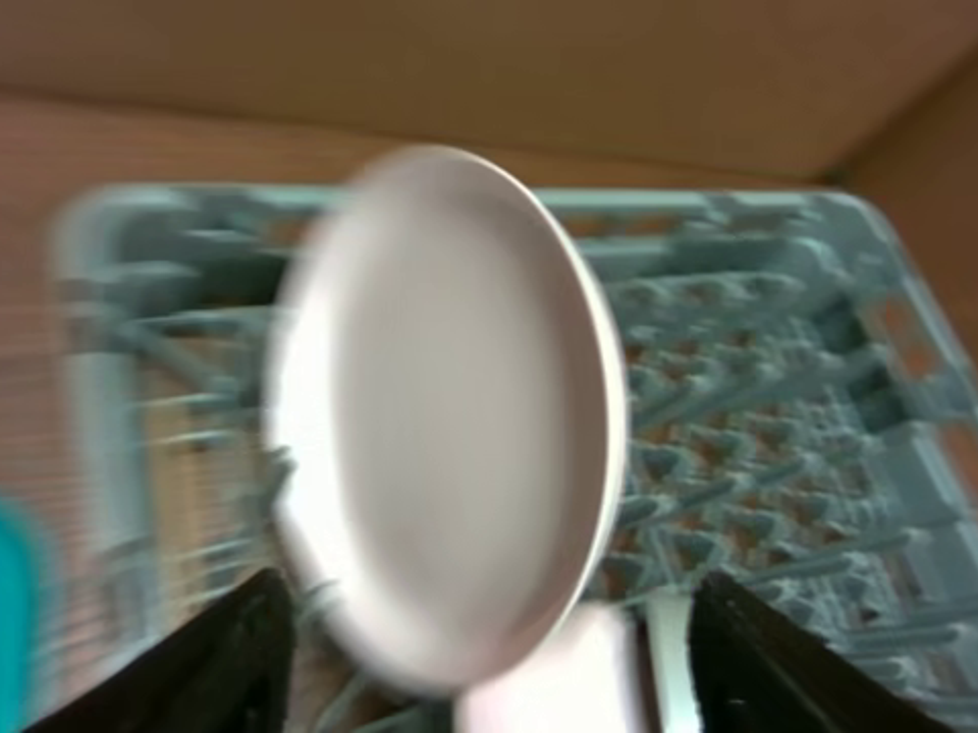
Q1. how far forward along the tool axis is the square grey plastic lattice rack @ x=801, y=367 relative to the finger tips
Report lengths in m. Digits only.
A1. 0.350

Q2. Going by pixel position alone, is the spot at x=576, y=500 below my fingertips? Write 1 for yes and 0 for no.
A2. 0

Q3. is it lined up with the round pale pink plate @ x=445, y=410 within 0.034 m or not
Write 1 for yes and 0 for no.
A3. 0

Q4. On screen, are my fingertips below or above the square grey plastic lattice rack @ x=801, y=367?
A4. below

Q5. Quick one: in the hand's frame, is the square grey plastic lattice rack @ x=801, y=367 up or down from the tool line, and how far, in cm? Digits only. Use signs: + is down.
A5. 12.3

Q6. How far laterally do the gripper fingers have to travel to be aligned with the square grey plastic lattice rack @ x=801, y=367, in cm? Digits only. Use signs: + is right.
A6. 21.7

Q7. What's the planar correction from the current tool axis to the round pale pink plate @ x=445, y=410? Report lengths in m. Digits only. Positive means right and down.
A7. (-0.017, 0.048)

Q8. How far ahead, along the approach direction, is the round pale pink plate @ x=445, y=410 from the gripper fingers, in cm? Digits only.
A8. 14.7

